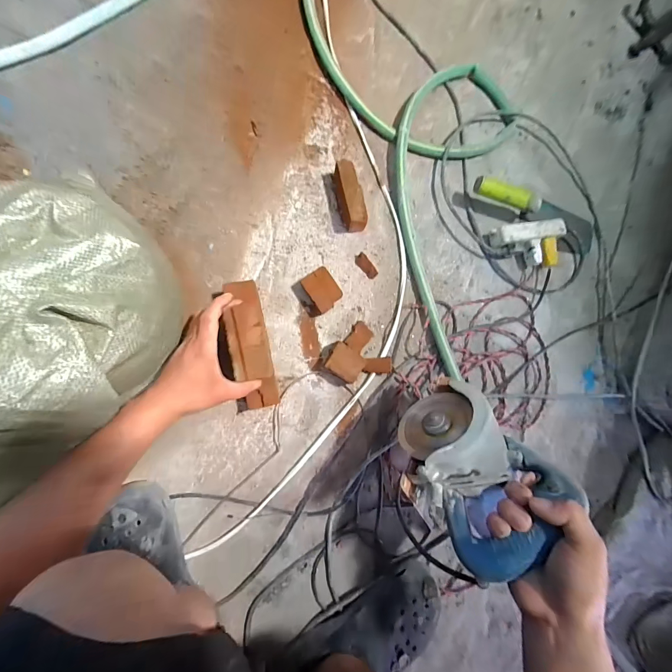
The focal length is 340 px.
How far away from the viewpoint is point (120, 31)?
0.573 meters

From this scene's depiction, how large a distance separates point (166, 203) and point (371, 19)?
49.9 cm

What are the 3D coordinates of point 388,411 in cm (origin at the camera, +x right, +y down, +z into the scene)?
(8.6, 12.5, 55.8)

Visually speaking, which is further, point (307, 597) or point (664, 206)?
point (664, 206)

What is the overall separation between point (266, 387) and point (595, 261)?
63.6 cm

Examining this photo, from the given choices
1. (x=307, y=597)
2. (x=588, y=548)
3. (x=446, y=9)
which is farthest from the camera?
(x=446, y=9)

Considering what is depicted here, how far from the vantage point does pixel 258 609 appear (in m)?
0.501

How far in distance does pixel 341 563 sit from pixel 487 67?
3.010 feet

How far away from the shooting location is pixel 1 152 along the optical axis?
0.506 metres

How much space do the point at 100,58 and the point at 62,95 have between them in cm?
8.8

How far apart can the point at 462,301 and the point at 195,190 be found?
1.602ft

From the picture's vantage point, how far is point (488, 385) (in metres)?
0.583

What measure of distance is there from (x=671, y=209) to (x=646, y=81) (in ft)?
0.848

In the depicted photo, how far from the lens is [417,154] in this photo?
597 mm

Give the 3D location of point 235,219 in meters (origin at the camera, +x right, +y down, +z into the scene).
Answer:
(-0.163, -0.190, 0.551)

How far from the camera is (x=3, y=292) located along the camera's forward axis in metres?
0.315

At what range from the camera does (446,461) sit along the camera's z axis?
355 mm

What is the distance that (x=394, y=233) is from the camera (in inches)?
22.96

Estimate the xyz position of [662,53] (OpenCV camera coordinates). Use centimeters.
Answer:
(66.7, -57.7, 69.1)

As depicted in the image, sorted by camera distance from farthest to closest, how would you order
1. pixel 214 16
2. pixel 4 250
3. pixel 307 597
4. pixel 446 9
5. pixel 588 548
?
pixel 446 9
pixel 214 16
pixel 307 597
pixel 4 250
pixel 588 548

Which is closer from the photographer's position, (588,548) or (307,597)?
(588,548)

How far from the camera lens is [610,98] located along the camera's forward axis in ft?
2.177

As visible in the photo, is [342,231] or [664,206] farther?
[664,206]
